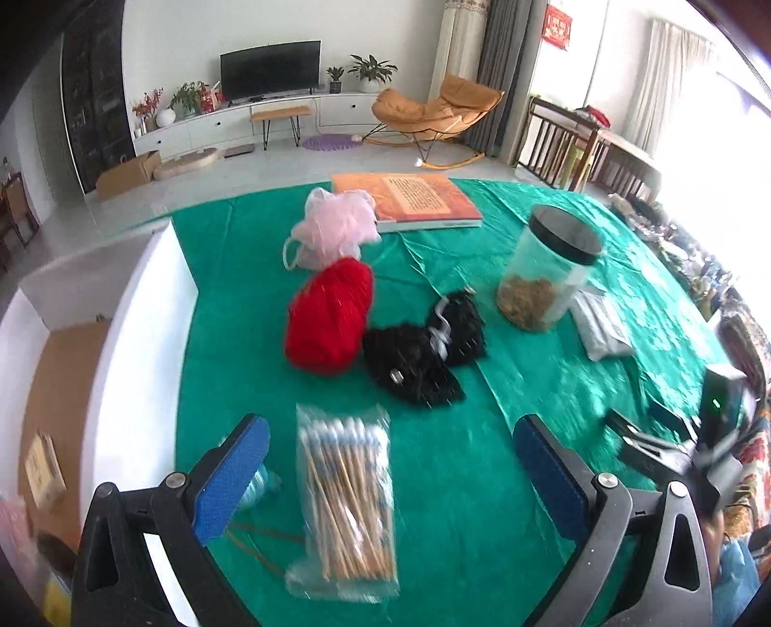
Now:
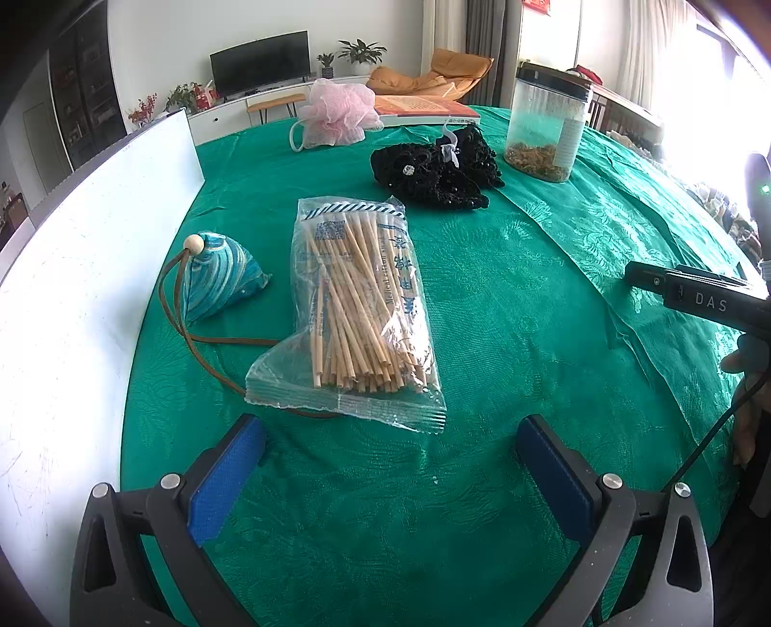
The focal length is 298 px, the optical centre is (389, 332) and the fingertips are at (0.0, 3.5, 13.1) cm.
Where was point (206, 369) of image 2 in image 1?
[248, 551]
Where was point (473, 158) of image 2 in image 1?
[461, 343]
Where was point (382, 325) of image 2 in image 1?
[364, 545]
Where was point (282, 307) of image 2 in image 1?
[293, 509]
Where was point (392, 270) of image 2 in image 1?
[373, 507]
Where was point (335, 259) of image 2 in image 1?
[332, 492]
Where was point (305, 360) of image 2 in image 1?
[318, 565]
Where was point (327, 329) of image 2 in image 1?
[330, 545]
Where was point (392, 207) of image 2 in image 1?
[377, 430]
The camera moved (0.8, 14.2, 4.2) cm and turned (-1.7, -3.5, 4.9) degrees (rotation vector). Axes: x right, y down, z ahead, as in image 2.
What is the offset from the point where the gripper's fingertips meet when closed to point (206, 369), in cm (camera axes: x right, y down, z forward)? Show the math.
Same point in image 1: (248, 551)
Lens distortion: too large to triangulate
Depth: about 12.2 cm
Right of the camera: about -8.7 cm
Down from the camera: about 1.8 cm
From the fingertips = (right, down, depth) - fingertips = (-8.7, 1.8, 12.2) - (0.0, 3.5, 13.1) = (-8.7, -1.7, -0.9) cm
Between the fingers? no
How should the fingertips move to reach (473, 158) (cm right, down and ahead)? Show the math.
Same point in image 1: (461, 343)
Lens distortion: too large to triangulate
Depth: about 21.4 cm
Right of the camera: about 7.1 cm
Down from the camera: about -14.7 cm
From the fingertips = (right, down, depth) - fingertips = (7.1, -14.7, 21.4) - (0.0, 3.5, 13.1) = (7.1, -18.2, 8.3) cm
Between the fingers? no
